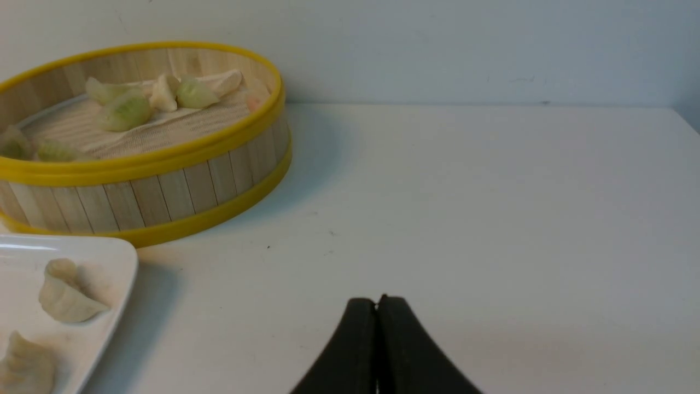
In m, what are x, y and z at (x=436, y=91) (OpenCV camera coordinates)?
(0.086, -0.130, 0.560)

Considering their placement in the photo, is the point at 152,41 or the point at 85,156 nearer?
the point at 85,156

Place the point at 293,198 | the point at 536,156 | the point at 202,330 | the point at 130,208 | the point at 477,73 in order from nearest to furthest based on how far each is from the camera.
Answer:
the point at 202,330, the point at 130,208, the point at 293,198, the point at 536,156, the point at 477,73

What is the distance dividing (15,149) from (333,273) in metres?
0.295

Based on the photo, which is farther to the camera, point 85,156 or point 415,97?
point 415,97

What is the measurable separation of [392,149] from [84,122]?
0.980 feet

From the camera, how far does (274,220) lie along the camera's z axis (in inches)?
15.71

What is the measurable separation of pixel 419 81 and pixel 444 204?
0.647ft

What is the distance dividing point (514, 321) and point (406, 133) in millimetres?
256

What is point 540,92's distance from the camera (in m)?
0.552

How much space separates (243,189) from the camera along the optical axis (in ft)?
1.317

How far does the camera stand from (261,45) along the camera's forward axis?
1.790ft

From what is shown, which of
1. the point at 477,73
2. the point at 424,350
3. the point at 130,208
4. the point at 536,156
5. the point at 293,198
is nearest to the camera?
the point at 424,350

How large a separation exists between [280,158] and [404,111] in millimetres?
179

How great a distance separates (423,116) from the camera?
0.545m

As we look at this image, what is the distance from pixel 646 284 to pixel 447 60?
30.8 cm

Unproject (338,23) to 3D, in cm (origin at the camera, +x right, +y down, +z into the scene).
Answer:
(-2.3, -19.3, 52.4)

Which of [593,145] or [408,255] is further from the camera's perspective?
[593,145]

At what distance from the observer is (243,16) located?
52.8 centimetres

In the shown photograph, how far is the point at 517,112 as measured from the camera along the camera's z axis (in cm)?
54.8

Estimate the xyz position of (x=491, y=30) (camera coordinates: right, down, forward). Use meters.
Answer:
(0.136, -0.181, 0.516)

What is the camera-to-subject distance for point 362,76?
0.557 meters

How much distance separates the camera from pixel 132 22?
54.1 centimetres
